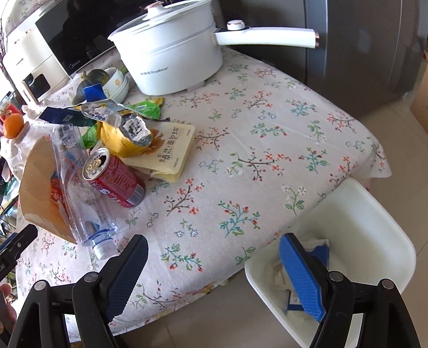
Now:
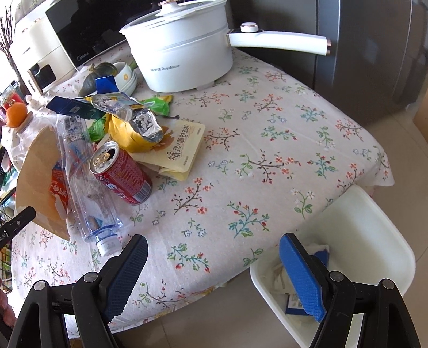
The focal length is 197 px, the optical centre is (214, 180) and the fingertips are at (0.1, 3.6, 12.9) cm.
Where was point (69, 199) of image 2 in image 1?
[66, 206]
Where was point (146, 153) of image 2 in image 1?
[137, 157]
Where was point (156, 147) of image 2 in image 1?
[147, 151]
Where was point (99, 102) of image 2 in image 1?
[89, 110]
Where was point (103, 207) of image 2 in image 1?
[99, 212]
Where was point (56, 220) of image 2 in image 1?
[60, 226]
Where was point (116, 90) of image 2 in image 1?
[104, 97]
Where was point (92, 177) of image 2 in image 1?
[87, 184]
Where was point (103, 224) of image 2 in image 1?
[100, 229]
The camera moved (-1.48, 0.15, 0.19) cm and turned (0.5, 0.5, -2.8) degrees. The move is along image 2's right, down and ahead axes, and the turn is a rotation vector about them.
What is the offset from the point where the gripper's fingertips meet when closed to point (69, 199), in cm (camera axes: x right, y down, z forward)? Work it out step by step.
Same point in image 1: (66, 206)
Lens distortion: too large to triangulate
Estimated depth ≈ 21.6 cm
Right of the camera ≈ -19.9 cm
Down from the camera ≈ 2.6 cm
Offset = (right, down, depth) − fingertips = (-19.9, 2.6, 21.6) − (0.1, 3.6, 12.9) = (-20.0, -1.0, 8.7) cm
Would the fingertips close on that exact spot? no
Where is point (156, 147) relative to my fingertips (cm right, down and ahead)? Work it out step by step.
Same point in image 1: (147, 151)
Lens distortion: small
Without the rotation = (147, 151) rotated by (-0.5, -0.5, 2.8) degrees = (147, 149)
Parallax in x = 147 − 156 = -9 px, too small to triangulate
Estimated depth ≈ 26.8 cm
Right of the camera ≈ -8.2 cm
Down from the camera ≈ -4.6 cm
Offset = (right, down, depth) − fingertips = (-8.2, -4.6, 26.8) − (0.1, 3.6, 12.9) = (-8.3, -8.2, 13.9) cm
Would the fingertips close on that exact spot? no
